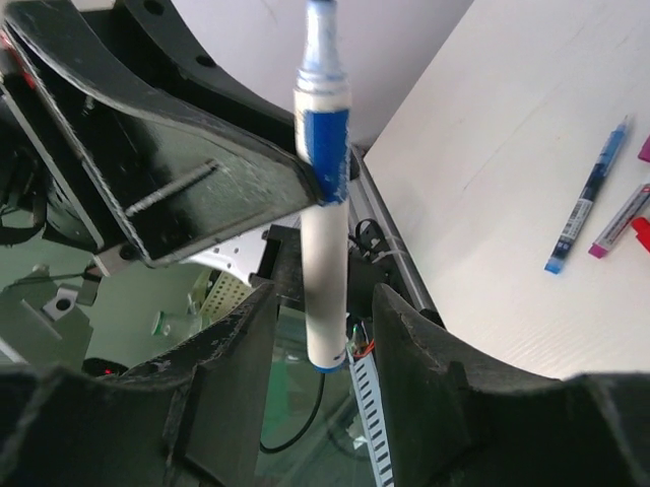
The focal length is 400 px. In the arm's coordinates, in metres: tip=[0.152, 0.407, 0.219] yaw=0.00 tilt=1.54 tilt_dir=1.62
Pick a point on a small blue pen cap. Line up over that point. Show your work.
Small blue pen cap: pixel (554, 266)
Spot straight below the gripper: (613, 376)
Gap right in the image ~ -0.007 m
Gap up in the image ~ 0.082 m
Image right, in the arm's axes = (cos(yaw), sin(yaw)) = (cos(0.00), sin(0.00)) = (1.000, 0.000)
Image up, in the arm's axes = (-sin(yaw), cos(yaw)) = (0.000, 1.000)
Move = gap right * image right + gap up * image up = -0.007 * (1.000, 0.000) + 0.082 * (0.000, 1.000) = (-0.007, 0.082) m
Target = tip + move = (0.152, 0.407) + (-0.007, 0.082) = (0.145, 0.489) m
Distance to move = sqrt((-0.007)**2 + 0.082**2) = 0.082 m
Lined up to begin with (within 0.02 m)? 0.082 >= 0.02, so no
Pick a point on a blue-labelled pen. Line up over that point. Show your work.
Blue-labelled pen: pixel (321, 95)
Spot straight below the gripper: (613, 376)
Gap right in the image ~ 0.063 m, after correcting for the viewing angle (in raw pixels, the point is left of the landing spot)
Gap up in the image ~ 0.012 m
Image right, in the arm's axes = (cos(yaw), sin(yaw)) = (cos(0.00), sin(0.00)) = (1.000, 0.000)
Image up, in the arm's axes = (-sin(yaw), cos(yaw)) = (0.000, 1.000)
Move = gap right * image right + gap up * image up = 0.063 * (1.000, 0.000) + 0.012 * (0.000, 1.000) = (0.063, 0.012) m
Target = tip + move = (0.152, 0.407) + (0.063, 0.012) = (0.215, 0.419) m
Distance to move = sqrt(0.063**2 + 0.012**2) = 0.064 m
Lined up to begin with (within 0.02 m)? 0.064 >= 0.02, so no
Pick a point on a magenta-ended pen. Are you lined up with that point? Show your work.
Magenta-ended pen: pixel (599, 246)
Spot straight below the gripper: (613, 376)
Gap right in the image ~ 0.027 m, after correcting for the viewing angle (in raw pixels, the point is left of the landing spot)
Gap up in the image ~ 0.079 m
Image right, in the arm's axes = (cos(yaw), sin(yaw)) = (cos(0.00), sin(0.00)) = (1.000, 0.000)
Image up, in the arm's axes = (-sin(yaw), cos(yaw)) = (0.000, 1.000)
Move = gap right * image right + gap up * image up = 0.027 * (1.000, 0.000) + 0.079 * (0.000, 1.000) = (0.027, 0.079) m
Target = tip + move = (0.152, 0.407) + (0.027, 0.079) = (0.179, 0.486) m
Distance to move = sqrt(0.027**2 + 0.079**2) = 0.083 m
Lined up (within 0.02 m)? 0.083 >= 0.02, so no
